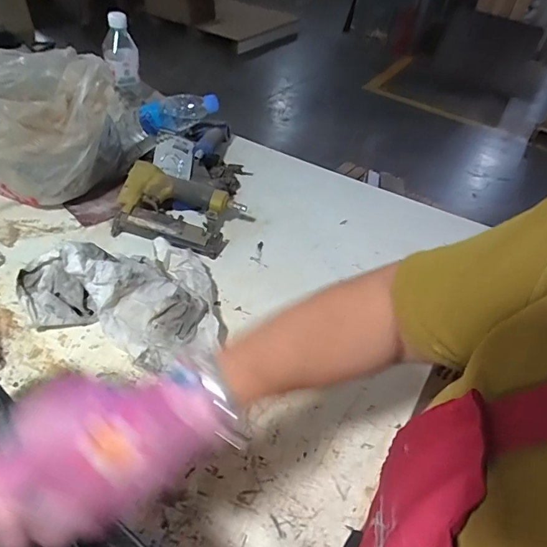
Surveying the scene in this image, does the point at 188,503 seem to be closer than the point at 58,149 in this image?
Yes

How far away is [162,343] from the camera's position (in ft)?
1.814

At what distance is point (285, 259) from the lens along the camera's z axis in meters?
0.739

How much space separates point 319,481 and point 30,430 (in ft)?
1.060

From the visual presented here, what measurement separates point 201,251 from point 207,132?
36.5 cm

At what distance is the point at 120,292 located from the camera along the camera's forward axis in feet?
1.860

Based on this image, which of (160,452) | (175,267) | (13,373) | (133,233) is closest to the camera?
(160,452)

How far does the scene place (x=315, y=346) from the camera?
1.005 feet

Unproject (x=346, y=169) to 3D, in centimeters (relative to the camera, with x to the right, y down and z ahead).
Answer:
(33.6, -47.9, 205.6)

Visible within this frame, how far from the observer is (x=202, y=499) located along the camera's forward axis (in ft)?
1.436

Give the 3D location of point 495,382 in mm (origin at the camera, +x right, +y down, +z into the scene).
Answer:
(109, 54, 217)

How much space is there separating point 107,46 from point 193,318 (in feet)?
2.193

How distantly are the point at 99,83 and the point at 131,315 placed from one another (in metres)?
0.370

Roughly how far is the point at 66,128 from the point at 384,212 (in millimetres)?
571

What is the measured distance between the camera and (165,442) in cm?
23.8

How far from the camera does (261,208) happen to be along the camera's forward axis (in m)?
0.829

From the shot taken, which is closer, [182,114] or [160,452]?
[160,452]

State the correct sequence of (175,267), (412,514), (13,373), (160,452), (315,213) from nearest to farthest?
1. (412,514)
2. (160,452)
3. (13,373)
4. (175,267)
5. (315,213)

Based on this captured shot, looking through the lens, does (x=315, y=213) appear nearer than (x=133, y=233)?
No

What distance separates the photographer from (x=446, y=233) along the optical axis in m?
0.861

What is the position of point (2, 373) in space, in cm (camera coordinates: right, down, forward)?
(-32.4, 12.0, 52.6)

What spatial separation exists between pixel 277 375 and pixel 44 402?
0.137m

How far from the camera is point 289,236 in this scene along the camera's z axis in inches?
30.36
